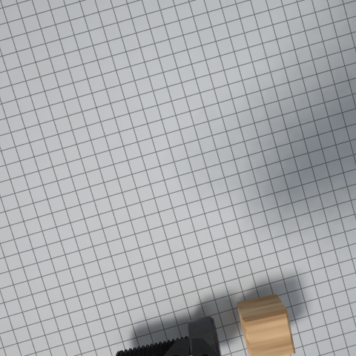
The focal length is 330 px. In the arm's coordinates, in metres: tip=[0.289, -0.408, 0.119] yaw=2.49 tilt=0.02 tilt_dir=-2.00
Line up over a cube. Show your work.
Cube: at (266, 326)
Going straight down, the gripper lands at: (190, 281)
Gap right in the image ≈ 0.041 m
Gap up in the image ≈ -0.016 m
Image right, in the arm's axes = (cos(yaw), sin(yaw)) = (cos(2.49), sin(2.49)) = (-0.795, 0.606)
Image up, in the arm's axes = (-sin(yaw), cos(yaw)) = (-0.606, -0.795)
Move = gap right · image right + gap up · image up = 0.041 · (-0.795, 0.606) + (-0.016) · (-0.606, -0.795) = (-0.023, 0.038) m
Target = tip + move = (0.289, -0.408) + (-0.023, 0.038) = (0.266, -0.370) m
Distance to move = √((-0.023)² + 0.038²) = 0.044 m
Lined up to begin with (within 0.02 m)? 0.044 ≥ 0.02, so no
